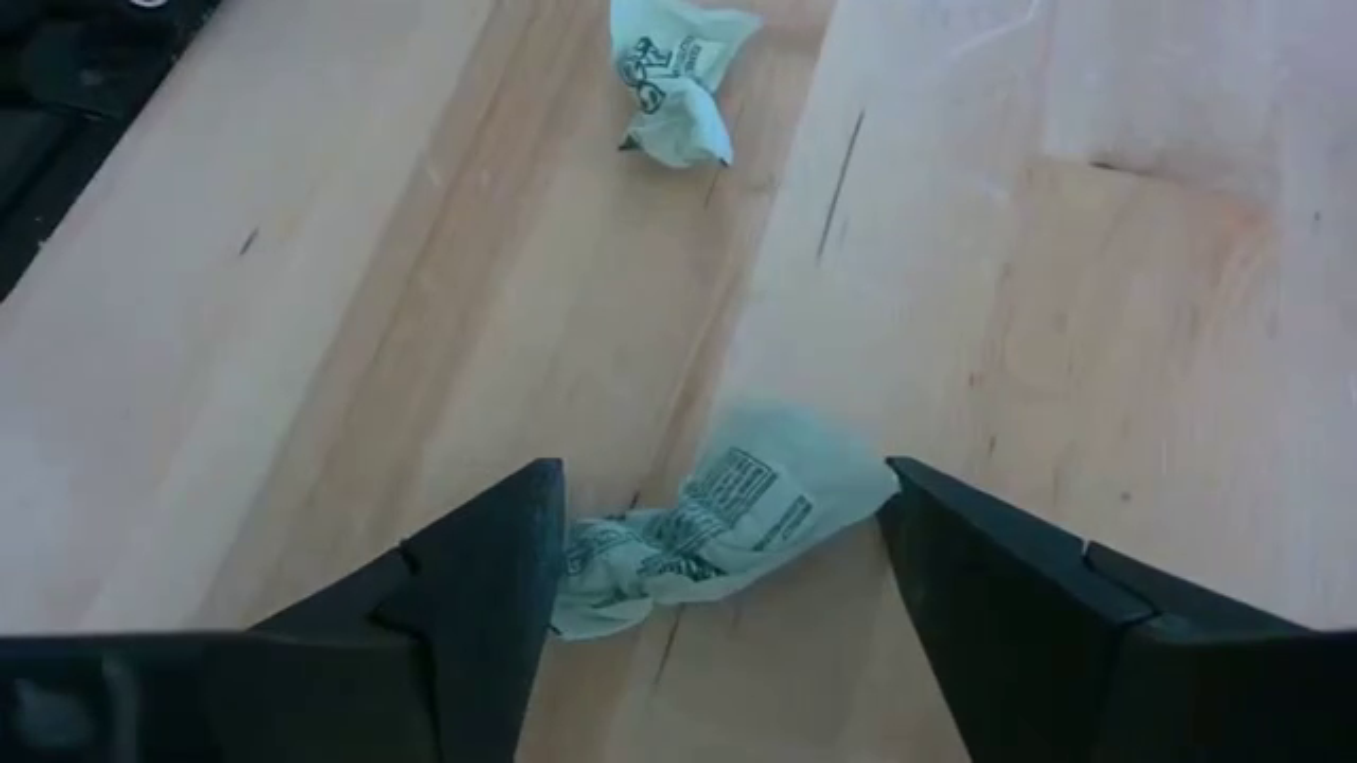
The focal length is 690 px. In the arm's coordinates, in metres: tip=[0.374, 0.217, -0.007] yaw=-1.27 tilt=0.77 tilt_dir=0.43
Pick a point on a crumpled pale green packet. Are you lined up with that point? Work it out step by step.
Crumpled pale green packet: pixel (711, 537)
Spot straight below the gripper: (742, 494)
Gap right in the picture ≈ -0.005 m
Gap up in the picture ≈ -0.008 m
Picture right, in the arm's axes = (cos(yaw), sin(yaw)) = (cos(-1.27), sin(-1.27)) = (0.296, -0.955)
Picture up, in the arm's axes = (-sin(yaw), cos(yaw)) = (0.955, 0.296)
Move = gap right * picture right + gap up * picture up = -0.005 * (0.296, -0.955) + (-0.008) * (0.955, 0.296) = (-0.009, 0.002) m
Goal = tip + move = (0.374, 0.217) + (-0.009, 0.002) = (0.365, 0.219) m
Distance to move = sqrt((-0.009)^2 + 0.002^2) = 0.009 m
Lined up (within 0.02 m)? 0.009 < 0.02, so yes
